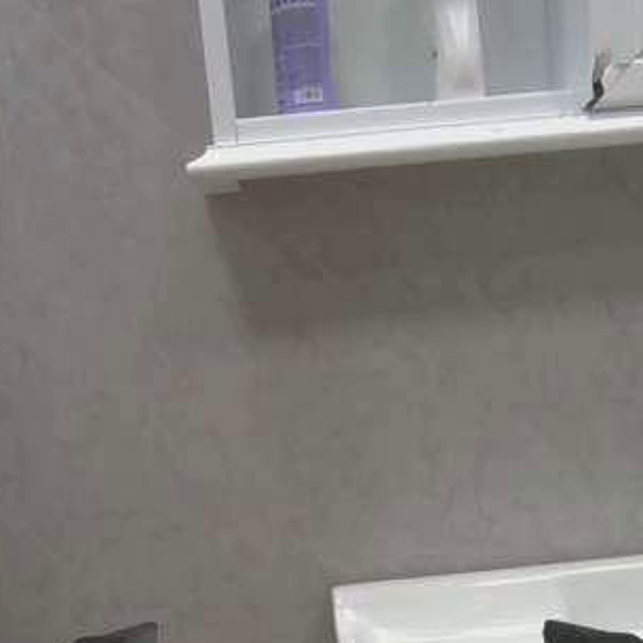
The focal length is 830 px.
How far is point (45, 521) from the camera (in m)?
0.774
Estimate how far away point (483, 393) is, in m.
0.758
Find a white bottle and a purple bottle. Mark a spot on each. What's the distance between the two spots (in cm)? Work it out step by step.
White bottle: at (454, 5), depth ≈ 61.4 cm
Purple bottle: at (298, 5), depth ≈ 61.3 cm
Offset in the image plane ≈ 11.6 cm
Depth offset = 61.4 - 61.3 = 0.1 cm
Straight-line distance = √(offset in the image plane² + depth offset²) = √(11.6² + 0.1²) = 11.6 cm
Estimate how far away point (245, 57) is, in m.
0.688
